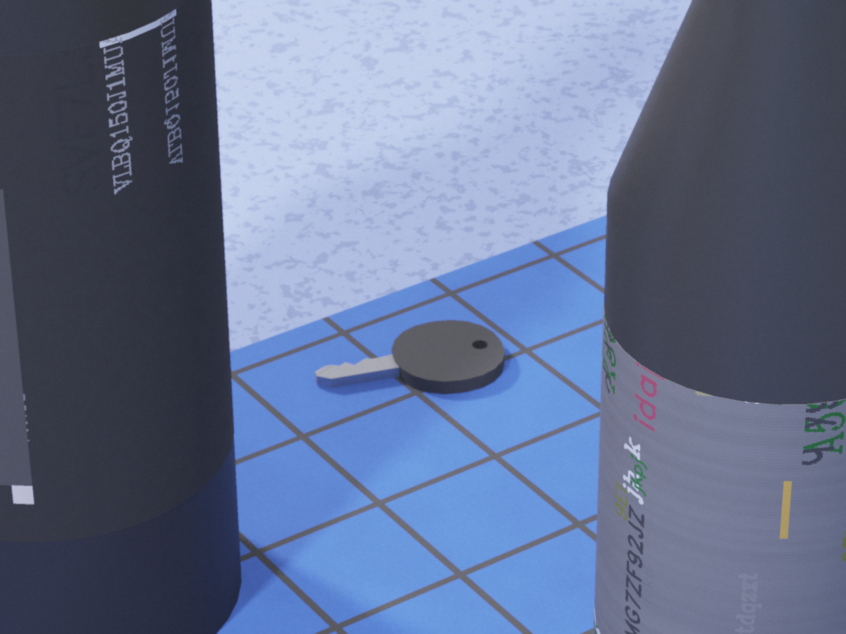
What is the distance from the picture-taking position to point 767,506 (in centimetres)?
50.3

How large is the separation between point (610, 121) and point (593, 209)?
0.050m

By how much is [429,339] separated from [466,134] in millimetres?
115

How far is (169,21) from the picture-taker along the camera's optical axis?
0.542 metres

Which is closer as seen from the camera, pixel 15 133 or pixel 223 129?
pixel 15 133

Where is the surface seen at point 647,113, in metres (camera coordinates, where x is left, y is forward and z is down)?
(-0.038, 0.495, -0.035)

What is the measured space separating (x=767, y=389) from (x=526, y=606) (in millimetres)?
154

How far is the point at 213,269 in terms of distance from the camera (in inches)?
22.97

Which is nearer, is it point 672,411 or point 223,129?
point 672,411

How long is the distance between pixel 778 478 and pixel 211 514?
0.152 meters

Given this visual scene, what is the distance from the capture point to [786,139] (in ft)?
1.556

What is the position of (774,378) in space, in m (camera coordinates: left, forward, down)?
(-0.059, 0.489, 0.010)

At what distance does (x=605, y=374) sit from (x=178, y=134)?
0.324ft

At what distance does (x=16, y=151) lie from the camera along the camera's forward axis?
538 mm

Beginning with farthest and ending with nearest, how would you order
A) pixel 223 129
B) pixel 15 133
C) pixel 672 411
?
pixel 223 129 > pixel 15 133 > pixel 672 411

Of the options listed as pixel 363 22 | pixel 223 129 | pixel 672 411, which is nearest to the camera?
pixel 672 411

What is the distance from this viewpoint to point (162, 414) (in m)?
0.582

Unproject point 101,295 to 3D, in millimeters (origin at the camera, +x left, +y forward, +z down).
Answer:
(62, 559, -4)

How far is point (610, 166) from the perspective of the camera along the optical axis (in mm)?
799

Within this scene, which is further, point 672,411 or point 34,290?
point 34,290

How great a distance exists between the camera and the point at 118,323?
0.564 m

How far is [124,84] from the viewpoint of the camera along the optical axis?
0.539 meters
